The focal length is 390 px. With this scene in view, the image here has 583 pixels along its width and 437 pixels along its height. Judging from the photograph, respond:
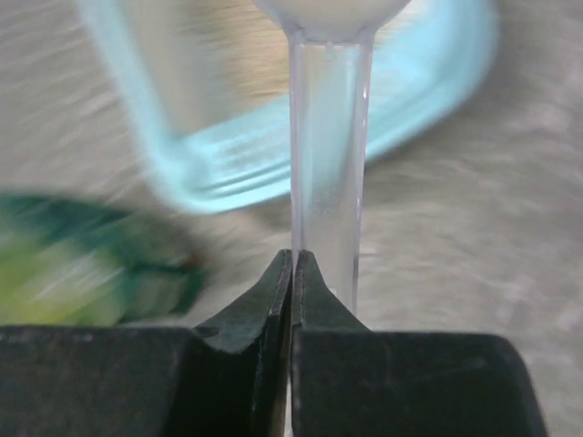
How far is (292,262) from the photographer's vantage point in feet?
0.41

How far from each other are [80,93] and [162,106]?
0.23 m

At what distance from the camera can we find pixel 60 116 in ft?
1.88

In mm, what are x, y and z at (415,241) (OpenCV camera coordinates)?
(119, 22, 372)

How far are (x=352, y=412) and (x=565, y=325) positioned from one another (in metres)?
0.38

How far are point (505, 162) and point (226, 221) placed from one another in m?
0.29

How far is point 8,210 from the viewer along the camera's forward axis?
398 millimetres

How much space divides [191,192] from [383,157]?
0.19 meters

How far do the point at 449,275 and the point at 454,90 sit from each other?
0.17 meters

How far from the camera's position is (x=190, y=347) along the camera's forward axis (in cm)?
3.5

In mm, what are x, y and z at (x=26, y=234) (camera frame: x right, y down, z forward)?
(-250, 15, 380)

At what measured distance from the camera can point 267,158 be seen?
32.2 cm

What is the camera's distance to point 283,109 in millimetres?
325

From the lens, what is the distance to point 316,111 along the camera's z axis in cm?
12.0

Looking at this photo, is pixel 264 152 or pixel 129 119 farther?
pixel 129 119

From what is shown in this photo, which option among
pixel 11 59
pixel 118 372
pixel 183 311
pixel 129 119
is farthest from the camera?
pixel 11 59

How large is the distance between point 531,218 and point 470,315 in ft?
0.34

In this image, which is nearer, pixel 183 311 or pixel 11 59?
pixel 183 311

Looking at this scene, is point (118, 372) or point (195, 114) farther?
point (195, 114)

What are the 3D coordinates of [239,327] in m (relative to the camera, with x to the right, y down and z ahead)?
(-0.010, 0.021, 0.077)

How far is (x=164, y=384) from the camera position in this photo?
0.105ft

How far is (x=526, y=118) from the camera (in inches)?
13.63

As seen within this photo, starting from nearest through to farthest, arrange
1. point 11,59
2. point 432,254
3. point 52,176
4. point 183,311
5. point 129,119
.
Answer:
point 432,254
point 183,311
point 129,119
point 52,176
point 11,59
